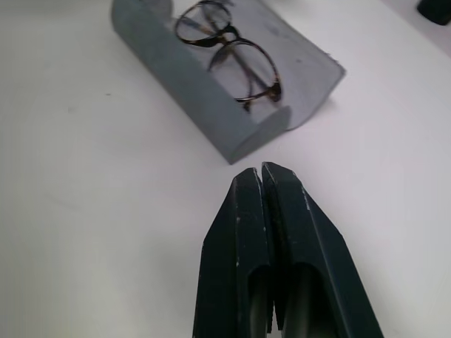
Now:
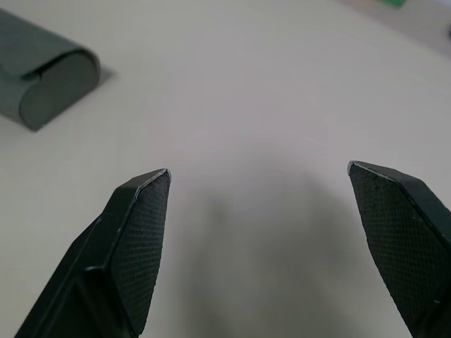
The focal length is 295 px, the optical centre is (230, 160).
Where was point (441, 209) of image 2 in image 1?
on the gripper
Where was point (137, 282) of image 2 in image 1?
on the gripper
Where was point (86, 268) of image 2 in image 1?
on the gripper
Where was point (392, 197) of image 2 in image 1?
on the gripper
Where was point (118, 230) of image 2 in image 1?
on the gripper
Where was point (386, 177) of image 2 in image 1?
on the gripper
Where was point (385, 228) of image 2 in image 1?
on the gripper
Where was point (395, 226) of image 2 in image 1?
on the gripper
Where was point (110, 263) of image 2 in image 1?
on the gripper
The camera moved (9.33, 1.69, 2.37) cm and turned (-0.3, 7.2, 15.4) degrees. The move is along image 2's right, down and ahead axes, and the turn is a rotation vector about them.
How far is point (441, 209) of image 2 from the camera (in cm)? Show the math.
Same point in image 1: it moves with the camera, so can't triangulate
Estimated depth ≈ 6.4 cm
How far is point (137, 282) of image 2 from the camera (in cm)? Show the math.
Same point in image 1: it moves with the camera, so can't triangulate
Estimated depth ≈ 6.8 cm
